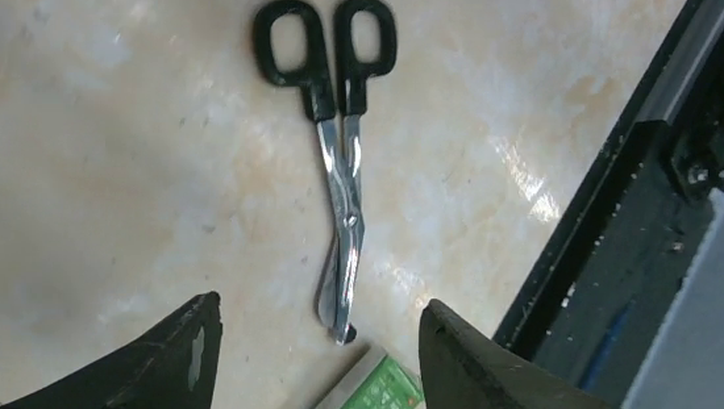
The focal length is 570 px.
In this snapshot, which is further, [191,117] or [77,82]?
[191,117]

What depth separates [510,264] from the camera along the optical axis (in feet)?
1.068

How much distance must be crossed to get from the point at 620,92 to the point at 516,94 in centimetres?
10.3

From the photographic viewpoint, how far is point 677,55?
41.2cm

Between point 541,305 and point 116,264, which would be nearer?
point 116,264

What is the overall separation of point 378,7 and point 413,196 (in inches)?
3.38

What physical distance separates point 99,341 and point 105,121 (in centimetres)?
7.5

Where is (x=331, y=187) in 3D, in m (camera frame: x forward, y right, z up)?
(0.241, -0.014, 0.007)

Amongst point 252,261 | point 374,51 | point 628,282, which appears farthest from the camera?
point 628,282

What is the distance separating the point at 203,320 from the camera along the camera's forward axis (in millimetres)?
123

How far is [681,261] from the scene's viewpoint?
1.440 feet

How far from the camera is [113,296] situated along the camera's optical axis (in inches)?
7.45

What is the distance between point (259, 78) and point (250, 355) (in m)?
0.110

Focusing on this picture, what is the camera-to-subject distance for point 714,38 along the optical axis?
43.2cm

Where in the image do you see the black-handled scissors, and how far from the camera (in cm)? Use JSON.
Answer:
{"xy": [335, 162], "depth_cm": 24.1}

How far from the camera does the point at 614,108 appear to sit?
1.223 feet

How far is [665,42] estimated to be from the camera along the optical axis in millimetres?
403

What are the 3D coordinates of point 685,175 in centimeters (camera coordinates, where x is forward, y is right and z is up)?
(42.0, 22.6, 1.9)
